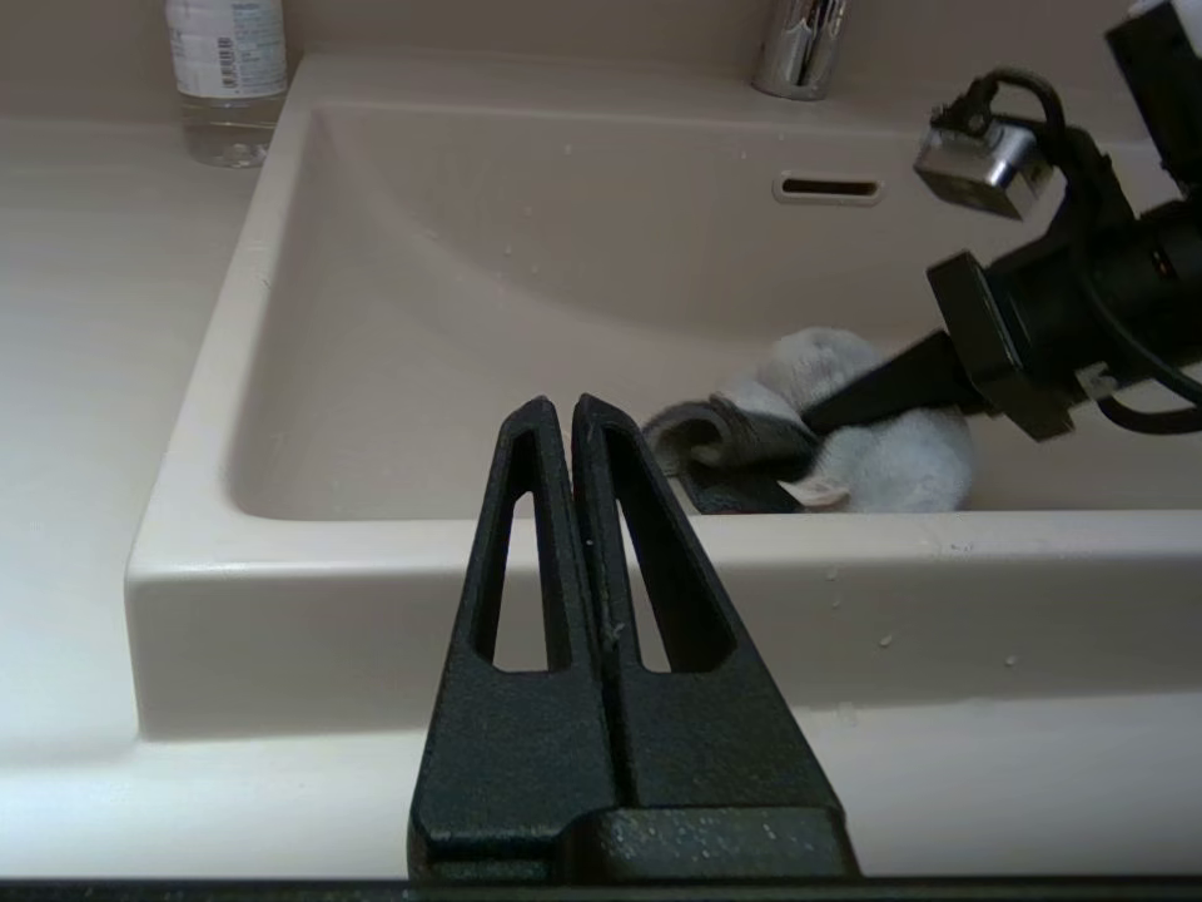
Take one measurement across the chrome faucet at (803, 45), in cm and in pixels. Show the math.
True size ~ 4.5 cm
Edge pixels: (764, 37), (836, 53)
Size in the image = sqrt((836 - 764)**2 + (53 - 37)**2) = 74 px
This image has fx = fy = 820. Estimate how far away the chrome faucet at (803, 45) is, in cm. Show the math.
Depth = focal length * true size / size in the image = 820 * 4.5 / 74 = 49.9 cm
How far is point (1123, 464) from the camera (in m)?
0.42
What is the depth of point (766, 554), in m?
0.18
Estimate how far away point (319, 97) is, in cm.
44.6
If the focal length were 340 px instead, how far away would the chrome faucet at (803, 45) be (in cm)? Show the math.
Depth = focal length * true size / size in the image = 340 * 4.5 / 74 = 20.7 cm
